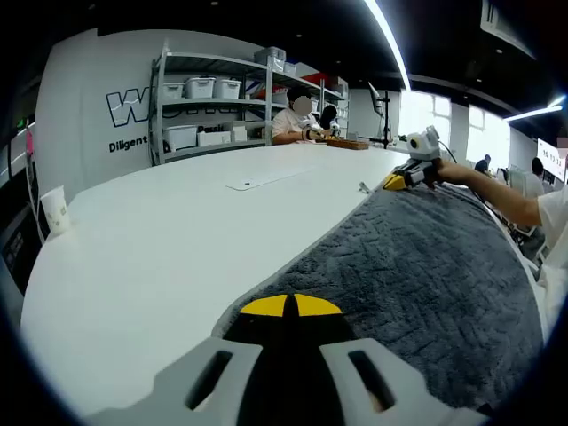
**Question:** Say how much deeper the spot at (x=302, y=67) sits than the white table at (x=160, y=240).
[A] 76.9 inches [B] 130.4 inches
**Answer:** [B]

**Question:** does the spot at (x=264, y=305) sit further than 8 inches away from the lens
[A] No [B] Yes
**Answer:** [A]

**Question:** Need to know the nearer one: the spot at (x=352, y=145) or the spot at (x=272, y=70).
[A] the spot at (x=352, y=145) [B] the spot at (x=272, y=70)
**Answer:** [A]

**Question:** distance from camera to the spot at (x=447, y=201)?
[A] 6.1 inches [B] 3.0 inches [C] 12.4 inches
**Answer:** [C]

